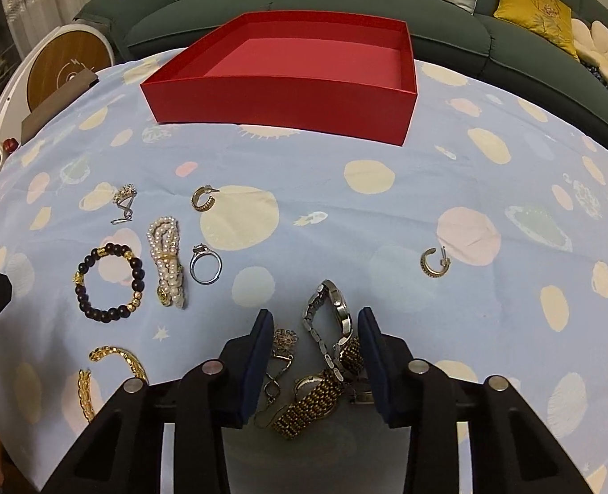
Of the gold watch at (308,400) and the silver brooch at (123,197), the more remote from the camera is the silver brooch.
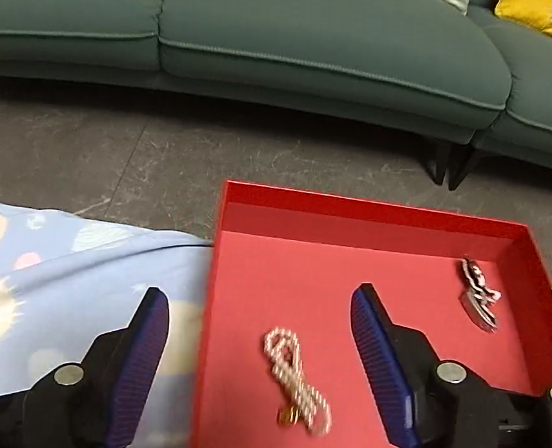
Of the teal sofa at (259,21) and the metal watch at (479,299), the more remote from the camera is the teal sofa.
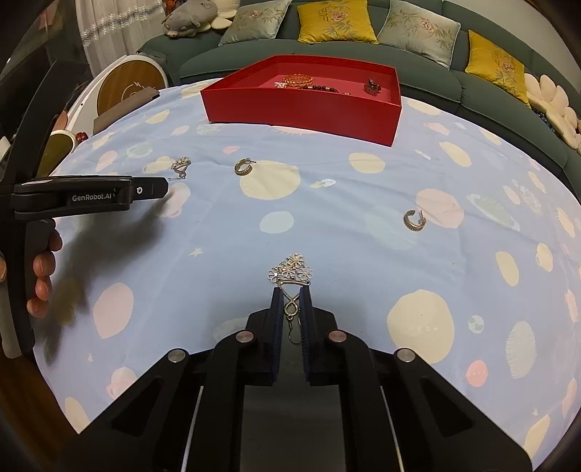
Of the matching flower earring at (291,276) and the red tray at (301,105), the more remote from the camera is the red tray.
